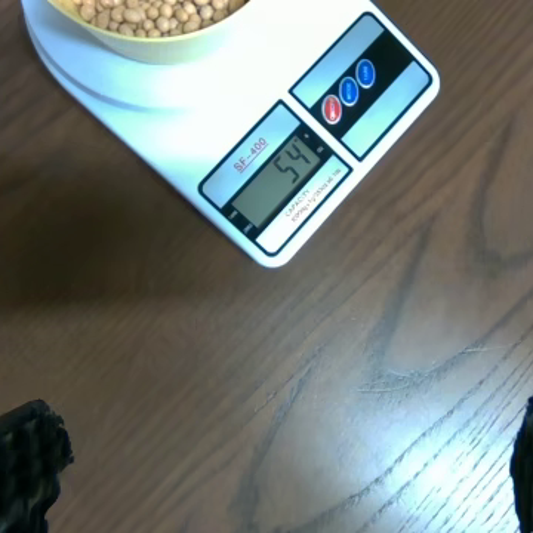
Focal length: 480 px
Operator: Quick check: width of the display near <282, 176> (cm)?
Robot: 2.0
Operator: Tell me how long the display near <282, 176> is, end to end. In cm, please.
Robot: 5.2
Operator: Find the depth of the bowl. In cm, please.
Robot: 21.5
